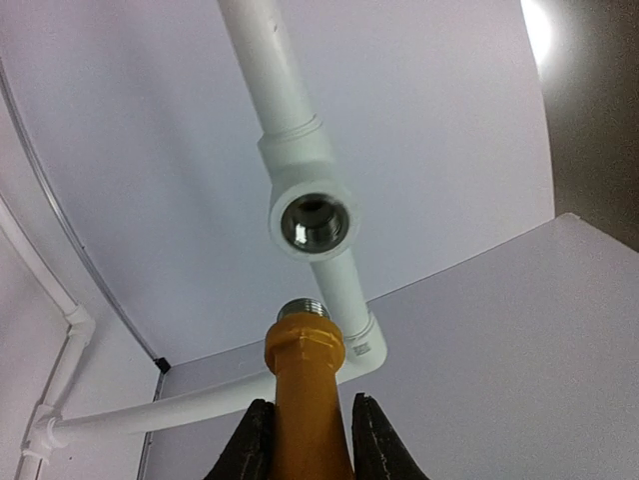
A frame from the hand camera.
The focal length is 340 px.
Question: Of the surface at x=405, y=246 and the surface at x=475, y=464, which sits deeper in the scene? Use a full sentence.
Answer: Of the surface at x=405, y=246 and the surface at x=475, y=464, the one farther from the camera is the surface at x=405, y=246.

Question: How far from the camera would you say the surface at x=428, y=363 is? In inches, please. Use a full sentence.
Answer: The depth of the surface at x=428, y=363 is 20.0 inches.

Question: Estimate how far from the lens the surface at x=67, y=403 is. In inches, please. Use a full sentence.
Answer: Along the camera's viewing axis, the surface at x=67, y=403 is 13.3 inches out.

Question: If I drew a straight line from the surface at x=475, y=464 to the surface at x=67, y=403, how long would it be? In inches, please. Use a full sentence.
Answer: The actual distance between the surface at x=475, y=464 and the surface at x=67, y=403 is close to 21.0 inches.

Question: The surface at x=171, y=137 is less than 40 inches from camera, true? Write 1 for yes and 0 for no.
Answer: 1

